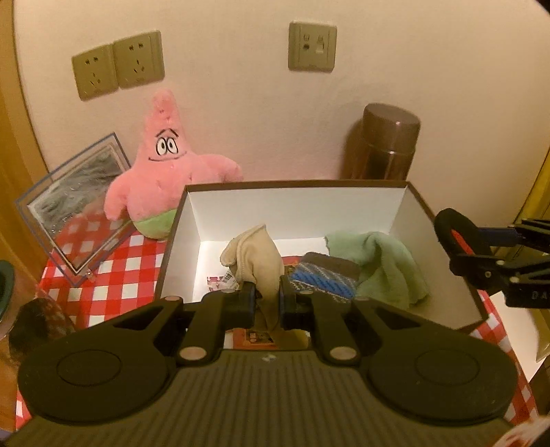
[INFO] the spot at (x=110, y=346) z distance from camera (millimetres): 55
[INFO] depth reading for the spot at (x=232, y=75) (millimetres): 386
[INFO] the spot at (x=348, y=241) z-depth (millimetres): 391
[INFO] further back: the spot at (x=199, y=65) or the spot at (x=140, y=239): spot at (x=140, y=239)
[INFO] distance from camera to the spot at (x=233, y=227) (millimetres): 405
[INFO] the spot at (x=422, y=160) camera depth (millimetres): 573
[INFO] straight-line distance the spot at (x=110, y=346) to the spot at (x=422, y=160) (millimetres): 712
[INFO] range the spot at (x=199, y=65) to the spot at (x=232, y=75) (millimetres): 59
